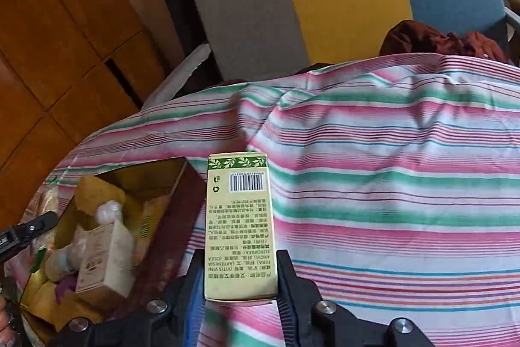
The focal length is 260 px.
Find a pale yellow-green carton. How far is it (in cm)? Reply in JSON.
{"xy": [240, 226], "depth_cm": 11.0}
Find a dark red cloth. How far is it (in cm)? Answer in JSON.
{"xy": [439, 42], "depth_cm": 36.4}
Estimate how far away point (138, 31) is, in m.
1.17
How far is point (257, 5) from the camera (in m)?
0.74
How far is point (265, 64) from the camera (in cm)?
89.0
